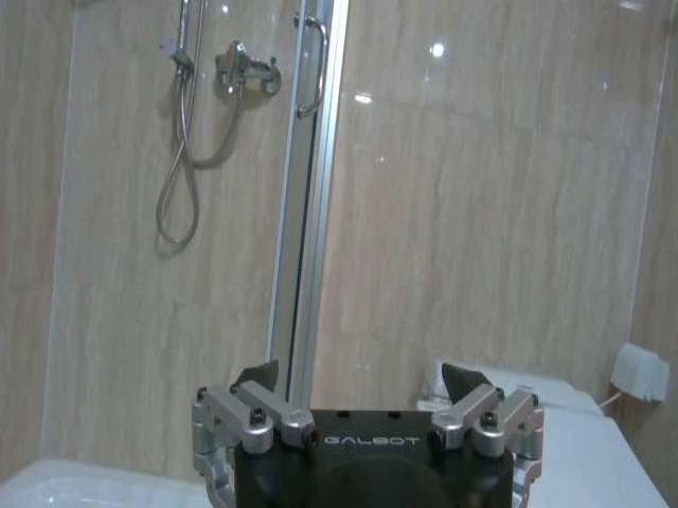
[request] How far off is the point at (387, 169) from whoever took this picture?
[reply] 113.2 centimeters
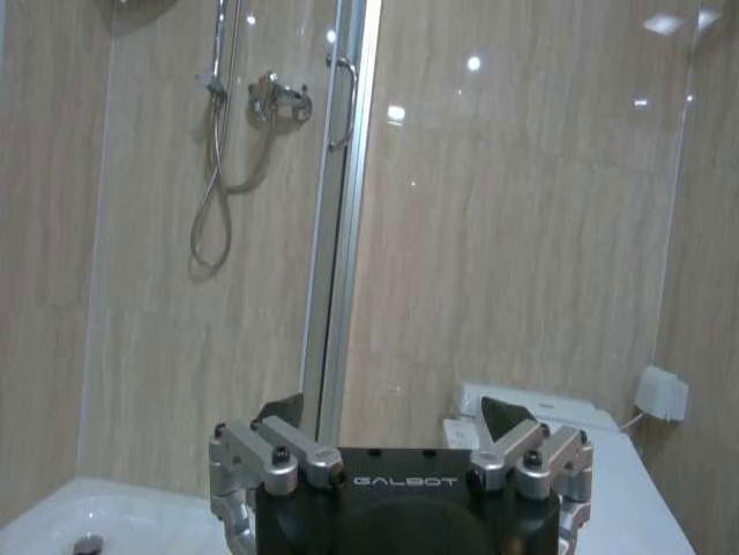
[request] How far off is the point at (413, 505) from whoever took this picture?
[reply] 11.8 centimeters
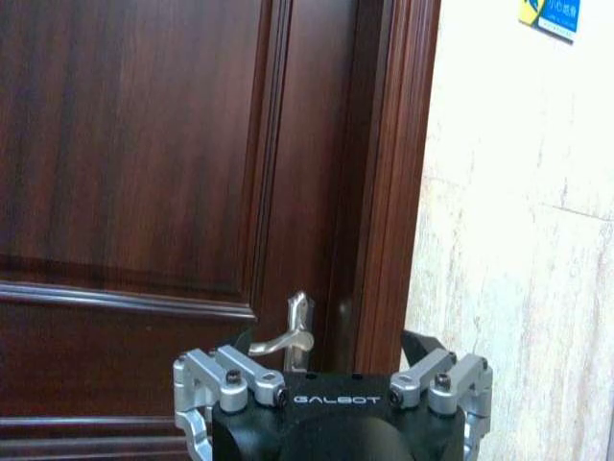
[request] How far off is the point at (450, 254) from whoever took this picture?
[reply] 47.6 centimeters
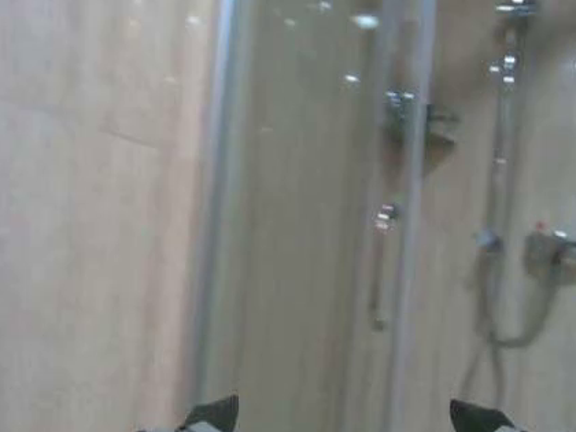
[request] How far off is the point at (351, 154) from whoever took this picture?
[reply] 76.8 centimeters
